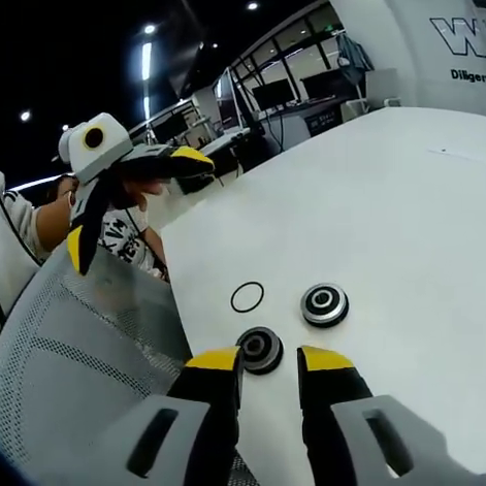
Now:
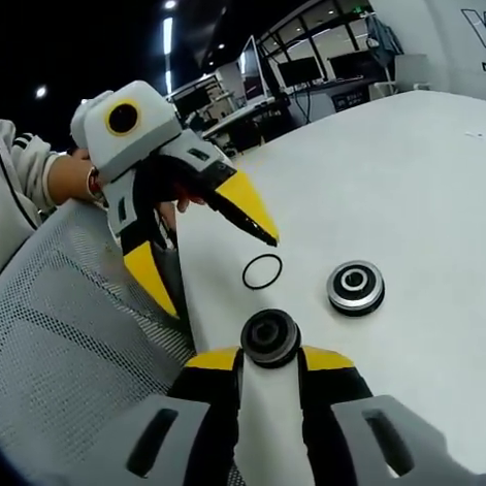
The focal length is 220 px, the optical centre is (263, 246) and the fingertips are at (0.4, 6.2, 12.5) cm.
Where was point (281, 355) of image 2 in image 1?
[268, 363]
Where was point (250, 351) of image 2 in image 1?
[243, 359]
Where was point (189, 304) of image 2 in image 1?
[185, 328]
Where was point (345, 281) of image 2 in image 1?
[315, 300]
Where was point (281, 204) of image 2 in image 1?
[258, 232]
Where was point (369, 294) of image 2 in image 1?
[335, 309]
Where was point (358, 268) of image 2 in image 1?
[325, 289]
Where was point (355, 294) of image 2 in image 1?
[324, 310]
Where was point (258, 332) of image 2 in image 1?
[248, 346]
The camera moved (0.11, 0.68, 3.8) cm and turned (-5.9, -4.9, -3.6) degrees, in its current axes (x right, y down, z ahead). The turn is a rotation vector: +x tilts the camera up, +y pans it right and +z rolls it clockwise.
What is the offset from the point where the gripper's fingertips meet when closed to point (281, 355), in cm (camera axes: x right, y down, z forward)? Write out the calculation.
Match in image 1: (268, 363)
Lens distortion: too large to triangulate
Depth ≈ 12.9 cm
Right of the camera ≈ 1.2 cm
Down from the camera ≈ 7.1 cm
From the fingertips = (right, down, depth) - fingertips = (1.2, 7.1, 12.9) - (0.4, 6.2, 12.5) = (0.8, 0.9, 0.4) cm
Between the fingers? yes
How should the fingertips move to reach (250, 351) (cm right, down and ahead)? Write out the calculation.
Match in image 1: (243, 359)
Lens distortion: too large to triangulate
Depth ≈ 13.7 cm
Right of the camera ≈ -0.9 cm
Down from the camera ≈ 7.1 cm
From the fingertips = (right, down, depth) - fingertips = (-0.9, 7.1, 13.7) - (0.4, 6.2, 12.5) = (-1.3, 0.9, 1.2) cm
Between the fingers? maybe
